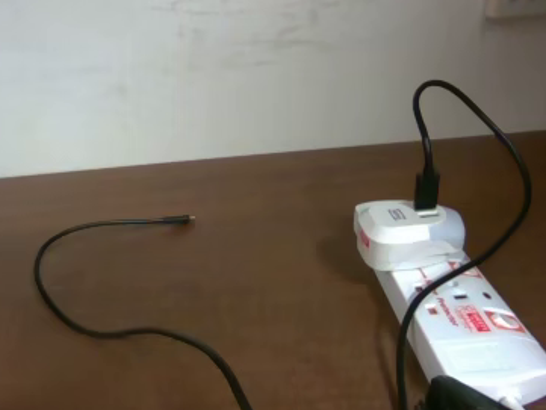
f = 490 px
Prompt: which one closer to camera, the socket located at <475, 330> or the white wall located at <89, 50>? Tell me briefly.
Response: The socket, by the look of it.

Prompt: How far is the socket located at <475, 330> away from the white wall located at <89, 50>? Use inches. Tell me briefly.
Response: My estimate is 18.5 inches.

Prompt: Pixel <487, 208> closer than 40 inches to the lens? Yes or no?
Response: yes

Prompt: How far back from the lens is pixel <421, 309>? Use inches. Tell me briefly.
Response: Roughly 13.1 inches.

Prompt: How far does pixel <487, 208> sit from pixel <239, 70>? Use inches. Tell me briefly.
Response: Around 11.7 inches.

Prompt: Give the depth of pixel <413, 80> relative to the camera. Use inches. Tell me briefly.
Response: I'd say 24.4 inches.

Prompt: Tell me which of pixel <239, 70> and pixel <250, 239> sits nearer to the lens. Tell me briefly.
Response: Pixel <250, 239> is the nearer one.

